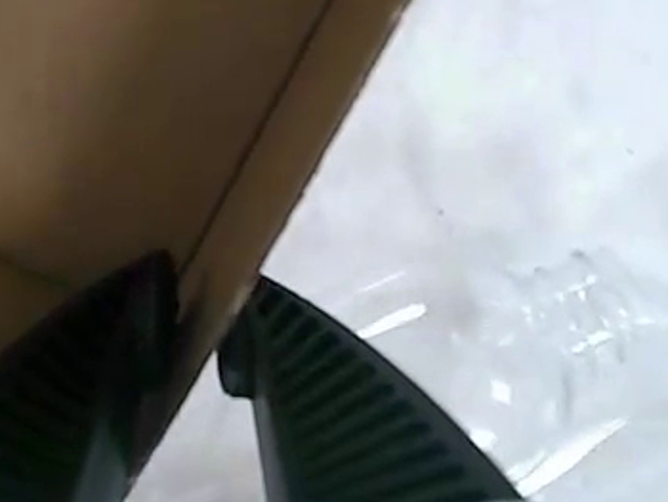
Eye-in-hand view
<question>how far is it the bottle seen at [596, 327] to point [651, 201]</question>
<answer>1.0 in</answer>
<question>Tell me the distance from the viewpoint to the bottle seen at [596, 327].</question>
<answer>6.7 in</answer>
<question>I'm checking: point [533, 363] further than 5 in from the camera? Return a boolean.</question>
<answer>True</answer>
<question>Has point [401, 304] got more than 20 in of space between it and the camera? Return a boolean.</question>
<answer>False</answer>
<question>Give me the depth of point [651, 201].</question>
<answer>6.5 in</answer>
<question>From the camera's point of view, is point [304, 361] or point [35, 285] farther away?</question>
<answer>Point [35, 285]</answer>
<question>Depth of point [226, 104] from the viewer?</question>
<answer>5.6 in</answer>
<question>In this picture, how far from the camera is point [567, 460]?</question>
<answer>7.1 in</answer>
